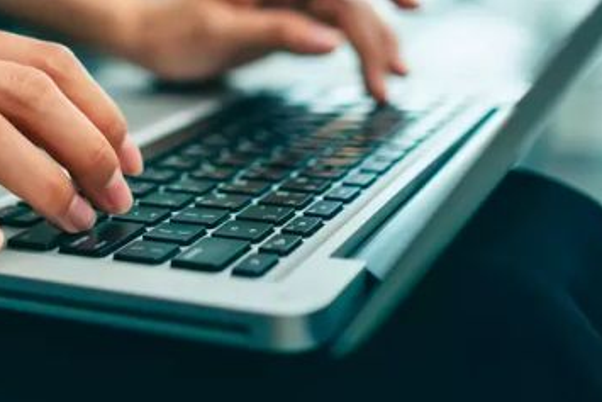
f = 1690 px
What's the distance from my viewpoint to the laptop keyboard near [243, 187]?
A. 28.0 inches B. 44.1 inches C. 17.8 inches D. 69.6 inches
A.

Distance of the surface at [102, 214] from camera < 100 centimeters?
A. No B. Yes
B.

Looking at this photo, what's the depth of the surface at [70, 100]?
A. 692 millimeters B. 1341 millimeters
A.

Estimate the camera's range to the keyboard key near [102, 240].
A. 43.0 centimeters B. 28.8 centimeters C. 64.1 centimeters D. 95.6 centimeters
C.

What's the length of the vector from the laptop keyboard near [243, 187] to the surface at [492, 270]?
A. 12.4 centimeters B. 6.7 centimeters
A.

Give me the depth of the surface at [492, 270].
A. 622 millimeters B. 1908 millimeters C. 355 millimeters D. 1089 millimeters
A.

